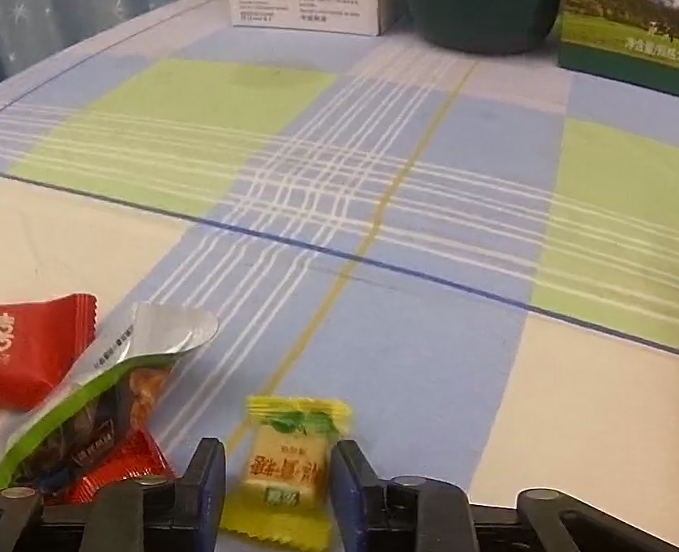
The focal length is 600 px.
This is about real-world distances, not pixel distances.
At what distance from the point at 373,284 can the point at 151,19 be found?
44.0 centimetres

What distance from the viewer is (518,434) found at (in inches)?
7.11

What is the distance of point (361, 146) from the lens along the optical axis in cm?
31.7

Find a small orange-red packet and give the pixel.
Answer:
(117, 467)

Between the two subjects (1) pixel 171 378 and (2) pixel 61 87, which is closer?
(1) pixel 171 378

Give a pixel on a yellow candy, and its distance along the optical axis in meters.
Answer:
(288,463), 0.162 meters

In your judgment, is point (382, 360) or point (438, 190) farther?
point (438, 190)

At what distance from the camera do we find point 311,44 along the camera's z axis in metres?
0.451

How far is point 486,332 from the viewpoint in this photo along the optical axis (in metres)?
0.215

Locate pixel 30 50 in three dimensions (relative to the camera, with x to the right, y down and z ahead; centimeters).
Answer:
(-55.7, -42.6, 96.4)

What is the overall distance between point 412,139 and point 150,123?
6.23 inches

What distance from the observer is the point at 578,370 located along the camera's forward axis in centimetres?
19.9

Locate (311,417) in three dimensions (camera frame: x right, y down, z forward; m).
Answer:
(-0.008, 0.041, 0.176)

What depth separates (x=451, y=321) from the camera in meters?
0.219

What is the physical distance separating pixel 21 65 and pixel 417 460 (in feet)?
3.639

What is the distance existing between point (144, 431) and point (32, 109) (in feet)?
1.044

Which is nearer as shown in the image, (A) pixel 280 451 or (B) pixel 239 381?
(A) pixel 280 451

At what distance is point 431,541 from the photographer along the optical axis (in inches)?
3.00

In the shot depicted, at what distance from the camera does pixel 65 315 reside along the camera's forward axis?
20.1cm
